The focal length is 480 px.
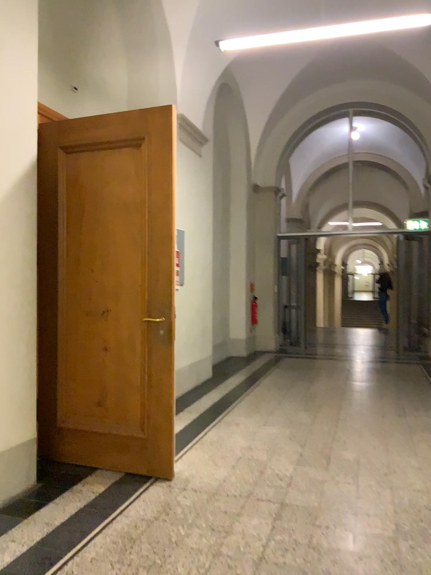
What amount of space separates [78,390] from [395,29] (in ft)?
10.7

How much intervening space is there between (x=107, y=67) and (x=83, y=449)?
335cm

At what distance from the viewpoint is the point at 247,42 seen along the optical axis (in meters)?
3.56

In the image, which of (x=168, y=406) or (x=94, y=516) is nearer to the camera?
(x=94, y=516)

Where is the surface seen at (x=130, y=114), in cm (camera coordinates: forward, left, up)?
(313, 55, 109)

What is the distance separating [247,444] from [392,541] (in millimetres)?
1442

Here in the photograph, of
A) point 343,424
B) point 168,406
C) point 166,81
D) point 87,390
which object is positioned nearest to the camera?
point 168,406

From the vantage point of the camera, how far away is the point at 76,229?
10.7ft

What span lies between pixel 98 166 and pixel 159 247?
0.74 meters

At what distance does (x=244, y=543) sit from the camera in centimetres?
223

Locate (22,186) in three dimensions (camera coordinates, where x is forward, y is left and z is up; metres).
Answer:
(2.84, 1.14, 0.56)

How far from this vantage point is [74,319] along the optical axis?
328 centimetres

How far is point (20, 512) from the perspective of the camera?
8.31ft

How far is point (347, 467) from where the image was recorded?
314 centimetres

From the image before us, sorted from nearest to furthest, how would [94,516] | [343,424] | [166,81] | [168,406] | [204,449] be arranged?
1. [94,516]
2. [168,406]
3. [204,449]
4. [343,424]
5. [166,81]

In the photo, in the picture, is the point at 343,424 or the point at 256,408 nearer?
the point at 343,424

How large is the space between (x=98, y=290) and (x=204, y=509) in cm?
153

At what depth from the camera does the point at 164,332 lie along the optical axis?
304 cm

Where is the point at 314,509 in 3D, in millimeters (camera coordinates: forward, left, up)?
(2553, -534, -1223)

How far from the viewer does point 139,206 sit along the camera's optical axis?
3.11 m

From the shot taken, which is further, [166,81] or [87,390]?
[166,81]

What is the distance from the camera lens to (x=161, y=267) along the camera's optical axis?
3.02 metres

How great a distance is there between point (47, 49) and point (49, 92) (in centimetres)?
31
